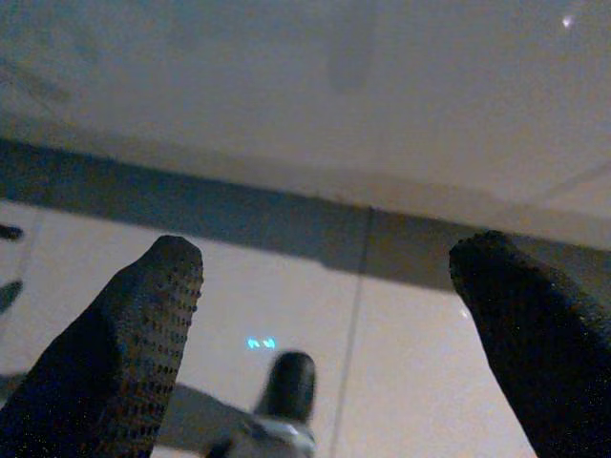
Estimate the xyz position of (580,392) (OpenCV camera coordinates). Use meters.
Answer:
(0.043, 0.027, 0.060)

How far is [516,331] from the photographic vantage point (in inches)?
2.90

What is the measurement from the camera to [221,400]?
0.604m

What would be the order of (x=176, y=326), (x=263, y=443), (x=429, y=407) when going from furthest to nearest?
(x=429, y=407), (x=263, y=443), (x=176, y=326)

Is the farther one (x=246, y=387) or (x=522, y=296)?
(x=246, y=387)

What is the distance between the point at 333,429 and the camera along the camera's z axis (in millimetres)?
589

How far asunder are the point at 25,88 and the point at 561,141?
54.9cm

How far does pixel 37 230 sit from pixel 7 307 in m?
0.137

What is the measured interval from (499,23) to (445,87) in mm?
64

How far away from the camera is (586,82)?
9.85 inches

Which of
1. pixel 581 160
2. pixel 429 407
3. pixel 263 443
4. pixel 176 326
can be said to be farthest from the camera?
pixel 429 407

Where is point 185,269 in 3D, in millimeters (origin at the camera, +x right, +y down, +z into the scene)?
(-28, 11, 89)

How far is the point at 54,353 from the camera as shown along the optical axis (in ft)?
0.204

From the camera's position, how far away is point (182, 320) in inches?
3.40

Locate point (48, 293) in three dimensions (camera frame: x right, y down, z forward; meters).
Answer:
(-0.438, 0.122, 0.645)

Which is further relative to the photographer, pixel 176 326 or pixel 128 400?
pixel 176 326

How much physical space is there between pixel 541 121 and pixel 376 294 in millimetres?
396

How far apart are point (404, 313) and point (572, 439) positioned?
1.936 ft

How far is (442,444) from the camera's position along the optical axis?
0.579m

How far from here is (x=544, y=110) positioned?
0.285m

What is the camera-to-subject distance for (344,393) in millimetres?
600

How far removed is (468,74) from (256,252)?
18.34 inches
